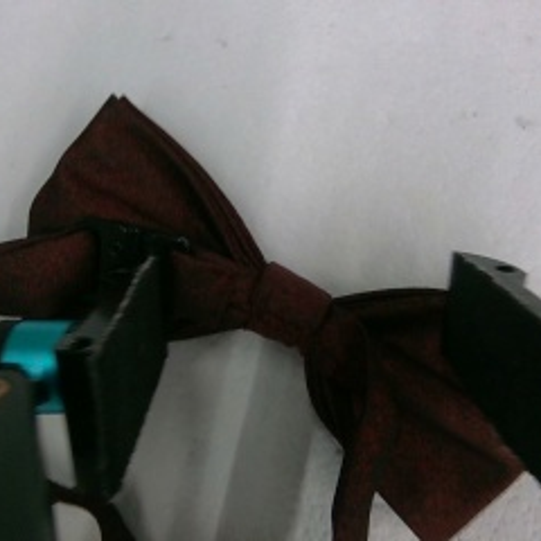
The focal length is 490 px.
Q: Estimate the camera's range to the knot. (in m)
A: 0.093
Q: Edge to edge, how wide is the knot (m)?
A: 0.014
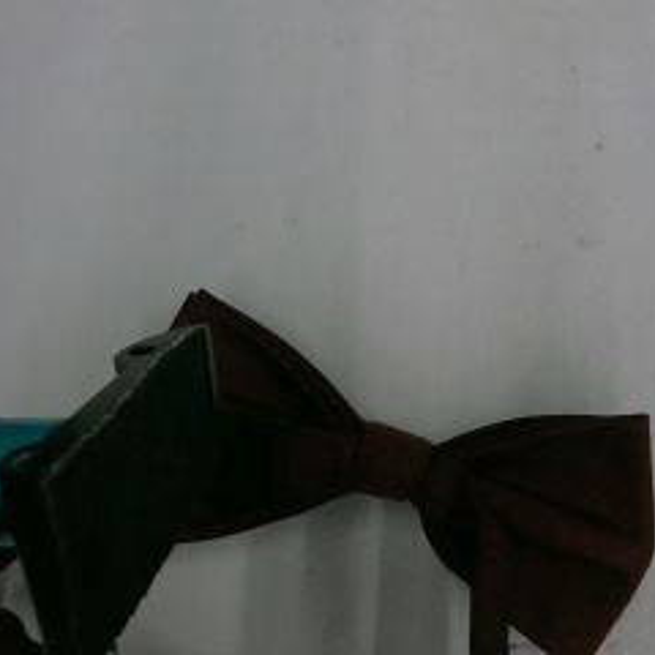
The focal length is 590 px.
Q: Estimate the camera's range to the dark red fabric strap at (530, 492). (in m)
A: 0.130
